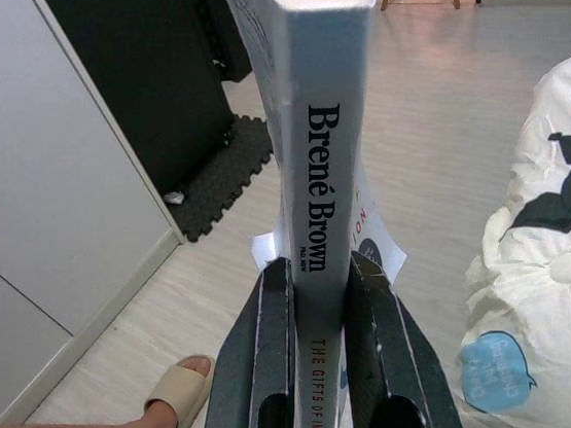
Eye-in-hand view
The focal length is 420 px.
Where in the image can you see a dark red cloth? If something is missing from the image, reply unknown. unknown
Find a book. Give the pixel, then the depth in cm. If something is missing from the image, reply unknown. <317, 134>, 6cm
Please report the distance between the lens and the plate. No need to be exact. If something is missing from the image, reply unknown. unknown
Distance from the point at <565, 137> to the point at <535, 400>? No need to be exact. 34cm
